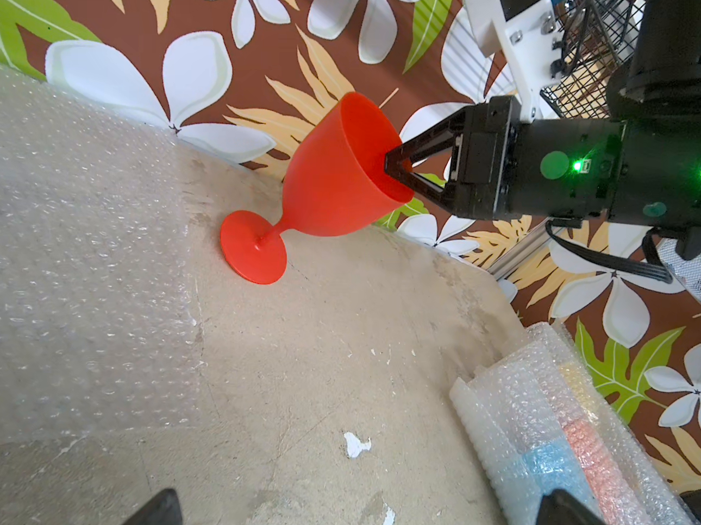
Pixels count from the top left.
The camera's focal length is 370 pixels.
How far does the bubble wrap sheet at 19,323 sit from the gripper fingertips?
A. 3.1cm
B. 23.6cm
C. 11.9cm
D. 6.0cm
-> B.
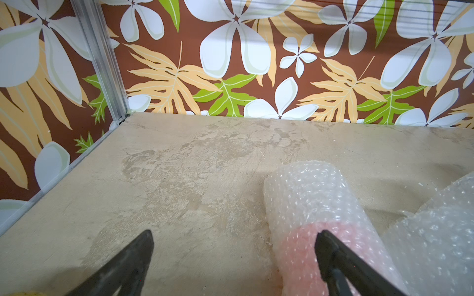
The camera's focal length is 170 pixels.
How far does the bubble wrap sheet at 428,242 sit from the gripper fingertips?
A. 35.1cm
B. 17.0cm
C. 8.3cm
-> B.
